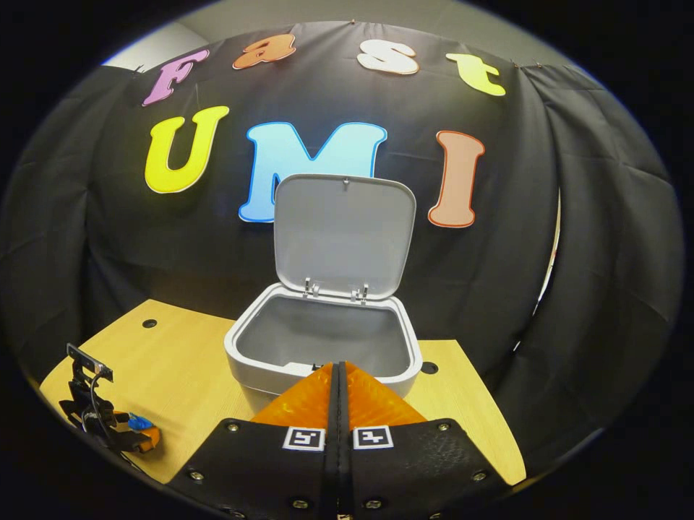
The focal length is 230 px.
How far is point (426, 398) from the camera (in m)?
0.41
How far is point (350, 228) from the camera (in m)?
0.31
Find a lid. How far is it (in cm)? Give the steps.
Location: (344, 215)
Edge pixels: (274, 230), (410, 241)
Apparent size = √((410 − 274)² + (241 − 230)²) = 136 px
Physical size ≈ 19.1 cm
Depth = focal length × physical size ÷ apparent size = 230 × 19.1 ÷ 136 = 32.3 cm
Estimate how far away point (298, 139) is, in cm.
45.9
